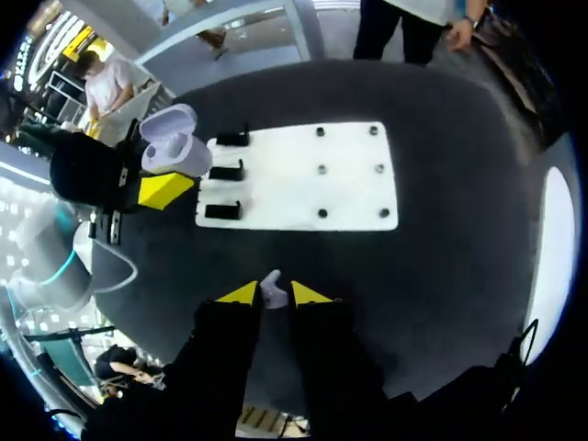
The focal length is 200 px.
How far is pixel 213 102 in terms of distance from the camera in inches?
13.74

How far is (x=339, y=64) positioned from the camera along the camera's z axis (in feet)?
0.95

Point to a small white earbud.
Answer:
[273, 288]

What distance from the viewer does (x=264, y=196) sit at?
272 mm

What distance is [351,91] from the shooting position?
27.1 cm

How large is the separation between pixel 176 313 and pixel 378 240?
354 millimetres

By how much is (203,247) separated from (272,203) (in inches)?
5.22

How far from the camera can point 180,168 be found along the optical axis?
0.11 m

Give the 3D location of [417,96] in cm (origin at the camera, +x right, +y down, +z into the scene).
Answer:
(24.0, -21.1, 23.6)

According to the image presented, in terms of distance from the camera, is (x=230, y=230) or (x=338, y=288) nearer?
(x=338, y=288)

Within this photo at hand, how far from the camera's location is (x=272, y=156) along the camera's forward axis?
28.0 centimetres

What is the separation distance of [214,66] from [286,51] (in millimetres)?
792

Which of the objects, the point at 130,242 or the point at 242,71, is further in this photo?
the point at 242,71

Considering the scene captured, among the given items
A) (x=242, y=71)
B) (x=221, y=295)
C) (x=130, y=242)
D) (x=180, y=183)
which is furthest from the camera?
(x=242, y=71)

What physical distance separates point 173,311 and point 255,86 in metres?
0.46

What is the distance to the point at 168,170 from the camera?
11.1 centimetres

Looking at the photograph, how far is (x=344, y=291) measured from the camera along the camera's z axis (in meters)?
0.23

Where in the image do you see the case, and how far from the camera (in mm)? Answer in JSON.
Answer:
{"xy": [173, 148], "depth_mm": 105}

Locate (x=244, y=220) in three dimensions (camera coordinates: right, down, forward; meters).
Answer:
(-0.054, 0.007, 0.274)
